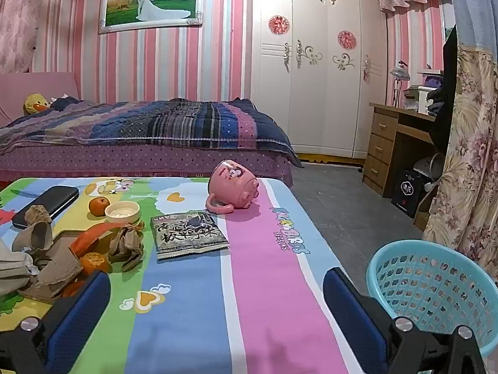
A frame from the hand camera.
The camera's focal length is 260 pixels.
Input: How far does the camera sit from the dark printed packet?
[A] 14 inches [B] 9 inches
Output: A
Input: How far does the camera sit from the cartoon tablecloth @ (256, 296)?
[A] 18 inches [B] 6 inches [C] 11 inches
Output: C
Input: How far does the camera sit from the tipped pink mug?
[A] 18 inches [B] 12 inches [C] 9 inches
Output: A
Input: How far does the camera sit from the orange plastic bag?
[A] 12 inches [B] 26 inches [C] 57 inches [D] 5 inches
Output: A
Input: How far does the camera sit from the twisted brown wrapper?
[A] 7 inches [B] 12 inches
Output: B
